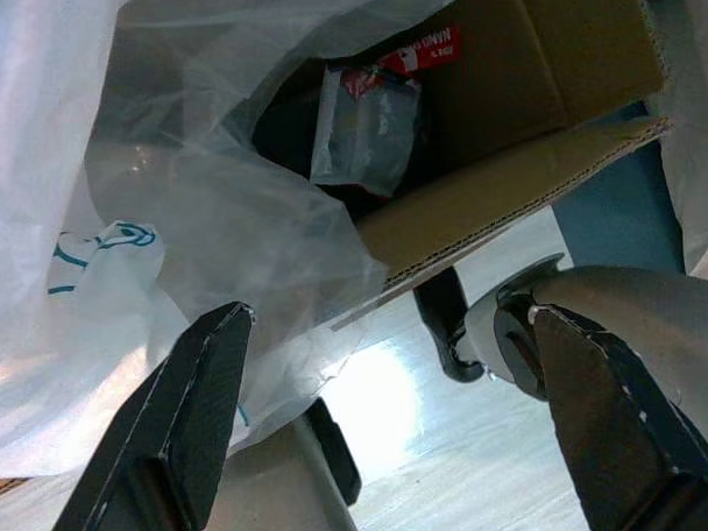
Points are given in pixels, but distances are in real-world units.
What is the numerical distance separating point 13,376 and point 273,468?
0.122 metres

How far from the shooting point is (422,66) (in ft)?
1.546

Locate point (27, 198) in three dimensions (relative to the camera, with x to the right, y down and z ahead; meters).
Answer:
(-0.068, -0.014, 0.099)

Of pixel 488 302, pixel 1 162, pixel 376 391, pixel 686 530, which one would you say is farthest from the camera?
pixel 376 391

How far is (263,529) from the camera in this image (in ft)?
0.622

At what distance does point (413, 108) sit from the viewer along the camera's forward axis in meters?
0.469

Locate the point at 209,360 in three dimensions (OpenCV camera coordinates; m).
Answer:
(-0.025, 0.016, 0.083)

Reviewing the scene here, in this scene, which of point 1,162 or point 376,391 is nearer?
point 1,162

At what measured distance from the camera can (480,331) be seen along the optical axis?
0.385 m

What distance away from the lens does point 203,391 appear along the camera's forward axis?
78mm

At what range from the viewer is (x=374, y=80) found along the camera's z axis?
0.449 meters

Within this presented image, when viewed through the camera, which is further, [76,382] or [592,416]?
[76,382]

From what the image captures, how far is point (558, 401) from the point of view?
100 mm

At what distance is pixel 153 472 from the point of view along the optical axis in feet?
0.218

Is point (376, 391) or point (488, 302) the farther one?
point (376, 391)

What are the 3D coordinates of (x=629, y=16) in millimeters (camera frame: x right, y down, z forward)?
(167, -151, 285)

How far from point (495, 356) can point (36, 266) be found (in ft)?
1.079

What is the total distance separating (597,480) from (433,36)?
451 mm

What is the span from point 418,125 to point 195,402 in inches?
17.63

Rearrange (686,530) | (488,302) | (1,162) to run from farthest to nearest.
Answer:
(488,302)
(1,162)
(686,530)

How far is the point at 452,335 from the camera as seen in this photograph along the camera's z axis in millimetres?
533

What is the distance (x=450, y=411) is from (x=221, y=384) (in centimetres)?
75.9
